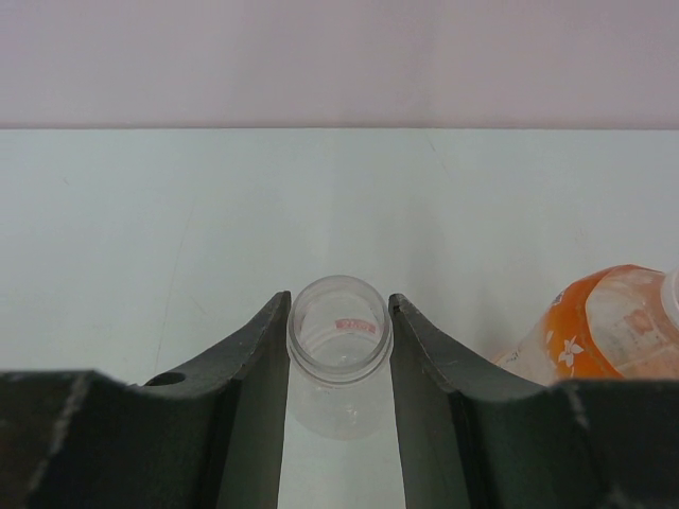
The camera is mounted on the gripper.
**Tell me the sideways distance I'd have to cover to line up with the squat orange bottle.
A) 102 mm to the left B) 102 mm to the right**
B

